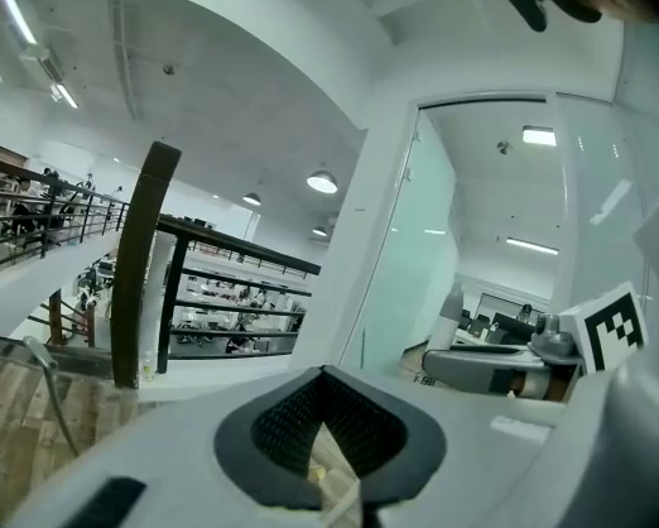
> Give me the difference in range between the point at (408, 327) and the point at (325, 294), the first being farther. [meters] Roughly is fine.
approximately 0.4 m
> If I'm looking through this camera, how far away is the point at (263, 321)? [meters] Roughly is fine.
approximately 6.8 m
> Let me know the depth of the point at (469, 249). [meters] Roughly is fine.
approximately 4.7 m
